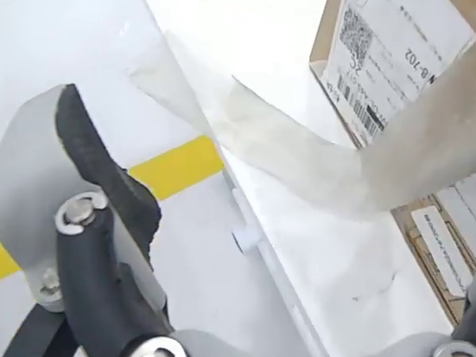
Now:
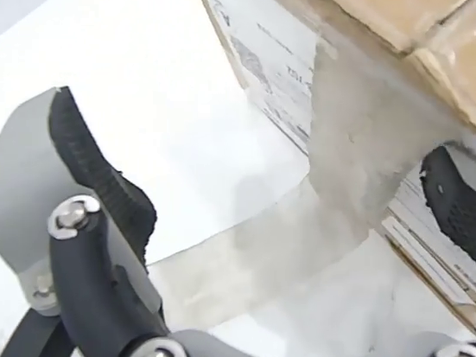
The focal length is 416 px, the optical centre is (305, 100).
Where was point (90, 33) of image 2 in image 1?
out of view
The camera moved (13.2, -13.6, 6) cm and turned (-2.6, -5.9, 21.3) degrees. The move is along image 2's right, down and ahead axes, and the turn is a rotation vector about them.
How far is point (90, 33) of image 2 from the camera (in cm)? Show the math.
In image 1: out of view, so can't triangulate
Depth ≈ 32.9 cm
